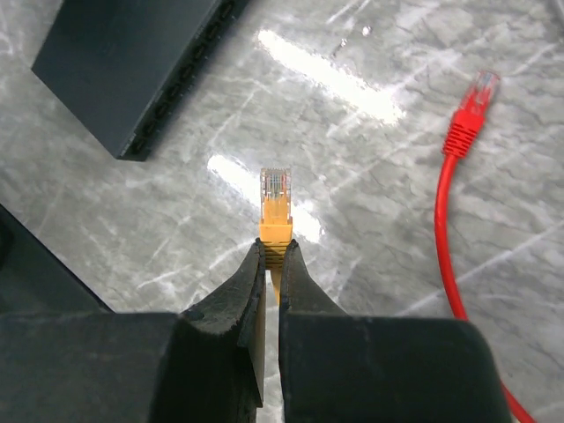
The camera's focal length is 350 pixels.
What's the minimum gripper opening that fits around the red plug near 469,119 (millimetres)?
About 13mm across.

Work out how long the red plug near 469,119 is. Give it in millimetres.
It comes to about 46mm.

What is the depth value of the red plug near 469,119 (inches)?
Its depth is about 6.5in.

